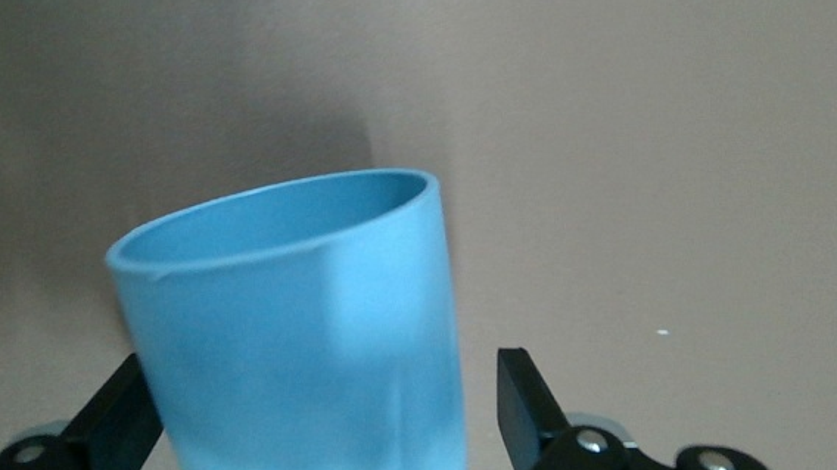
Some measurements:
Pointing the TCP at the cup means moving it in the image up.
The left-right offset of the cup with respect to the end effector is 6 mm left.
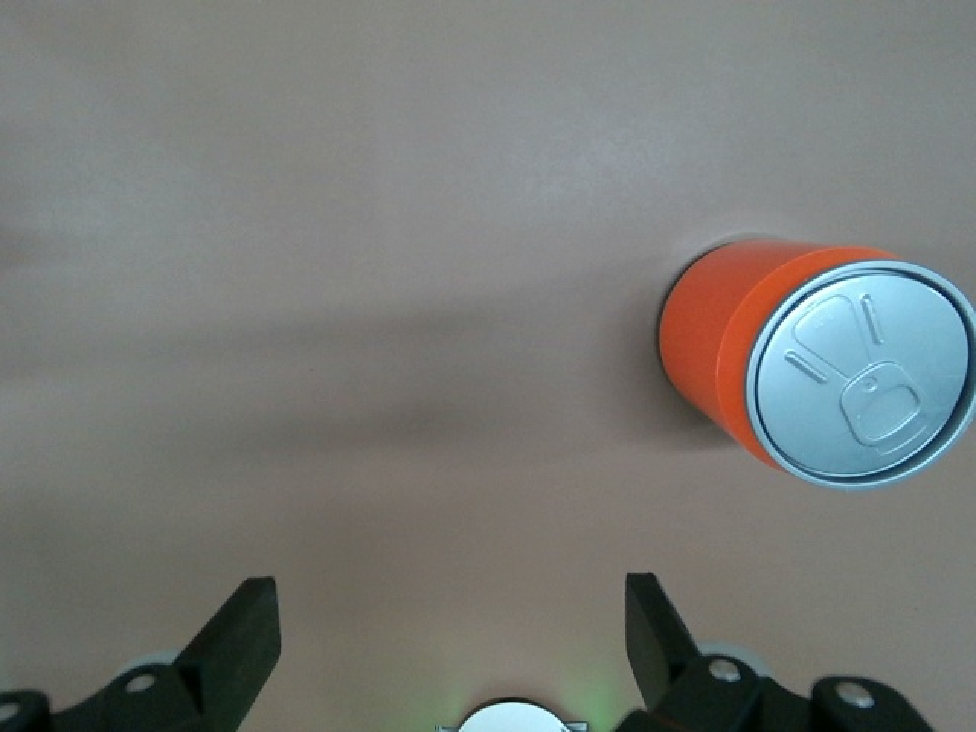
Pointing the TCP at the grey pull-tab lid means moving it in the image up.
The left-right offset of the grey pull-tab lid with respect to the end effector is 269 mm right.
